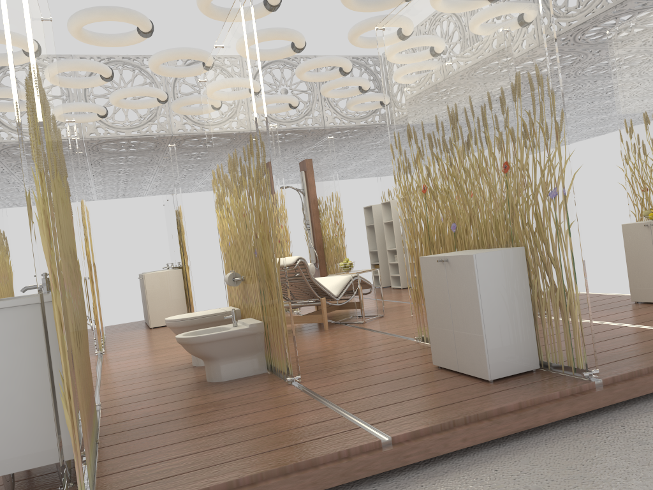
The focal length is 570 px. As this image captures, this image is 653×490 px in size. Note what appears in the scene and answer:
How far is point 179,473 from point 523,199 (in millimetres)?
2310

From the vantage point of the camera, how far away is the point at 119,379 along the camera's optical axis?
4666 mm

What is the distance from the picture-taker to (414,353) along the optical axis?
4194 mm

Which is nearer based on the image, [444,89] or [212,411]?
[212,411]

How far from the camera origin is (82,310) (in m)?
3.04

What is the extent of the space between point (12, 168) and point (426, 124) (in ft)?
26.1

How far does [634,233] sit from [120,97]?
5.89m

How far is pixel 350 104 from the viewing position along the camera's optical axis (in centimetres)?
889

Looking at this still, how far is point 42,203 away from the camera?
2132 mm

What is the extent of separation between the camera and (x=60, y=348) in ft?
6.93

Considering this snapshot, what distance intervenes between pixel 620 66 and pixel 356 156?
783cm

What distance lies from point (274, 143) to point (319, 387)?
16.1ft

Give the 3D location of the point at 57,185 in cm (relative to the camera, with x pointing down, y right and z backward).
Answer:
(-24, -112, -234)

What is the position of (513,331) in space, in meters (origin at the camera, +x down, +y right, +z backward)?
(0.49, 1.06, -3.23)

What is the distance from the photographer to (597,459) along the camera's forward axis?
2.41 metres

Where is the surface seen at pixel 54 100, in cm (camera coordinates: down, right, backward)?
(-75, -141, -293)

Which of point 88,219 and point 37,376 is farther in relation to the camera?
point 88,219

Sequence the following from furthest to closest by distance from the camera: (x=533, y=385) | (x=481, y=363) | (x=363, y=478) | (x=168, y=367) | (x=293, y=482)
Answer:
1. (x=168, y=367)
2. (x=481, y=363)
3. (x=533, y=385)
4. (x=363, y=478)
5. (x=293, y=482)

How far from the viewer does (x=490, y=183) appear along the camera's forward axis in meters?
3.51

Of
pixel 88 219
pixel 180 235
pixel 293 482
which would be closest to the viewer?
pixel 293 482

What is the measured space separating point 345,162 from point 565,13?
25.9 feet

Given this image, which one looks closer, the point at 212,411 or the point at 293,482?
the point at 293,482

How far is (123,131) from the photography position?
8.24m
